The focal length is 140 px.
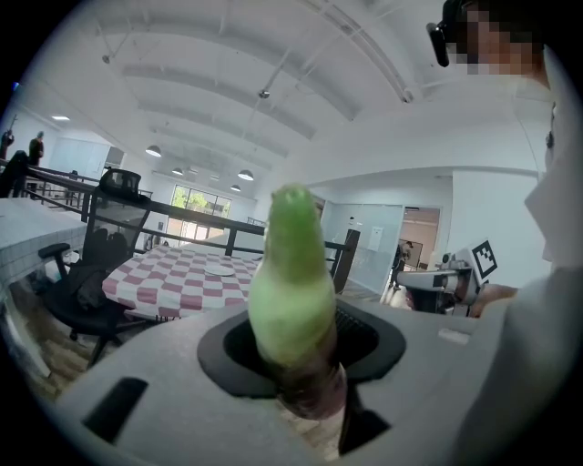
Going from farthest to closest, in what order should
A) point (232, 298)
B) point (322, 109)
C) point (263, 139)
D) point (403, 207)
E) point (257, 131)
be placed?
1. point (263, 139)
2. point (257, 131)
3. point (403, 207)
4. point (322, 109)
5. point (232, 298)

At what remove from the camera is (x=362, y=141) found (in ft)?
6.867

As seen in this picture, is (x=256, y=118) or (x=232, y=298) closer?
(x=232, y=298)

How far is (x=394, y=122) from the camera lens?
155.9cm

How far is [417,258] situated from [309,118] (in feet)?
18.960

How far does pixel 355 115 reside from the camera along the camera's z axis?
7.320ft

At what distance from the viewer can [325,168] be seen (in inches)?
111.79

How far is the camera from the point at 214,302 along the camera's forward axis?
0.466 meters

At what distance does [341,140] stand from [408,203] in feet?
7.103

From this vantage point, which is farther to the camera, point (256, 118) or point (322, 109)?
point (256, 118)

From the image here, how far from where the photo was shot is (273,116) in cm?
283.1

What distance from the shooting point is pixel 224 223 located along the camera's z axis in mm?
1061

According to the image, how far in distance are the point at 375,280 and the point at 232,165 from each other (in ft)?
22.575

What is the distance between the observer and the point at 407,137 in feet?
4.613

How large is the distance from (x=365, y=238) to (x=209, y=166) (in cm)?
674.3

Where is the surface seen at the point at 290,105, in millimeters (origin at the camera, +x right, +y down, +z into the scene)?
(-125, -2957, 2519)

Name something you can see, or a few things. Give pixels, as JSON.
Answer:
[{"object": "eggplant", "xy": [291, 301]}]

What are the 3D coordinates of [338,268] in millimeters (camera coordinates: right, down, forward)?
(638, 548, 1963)
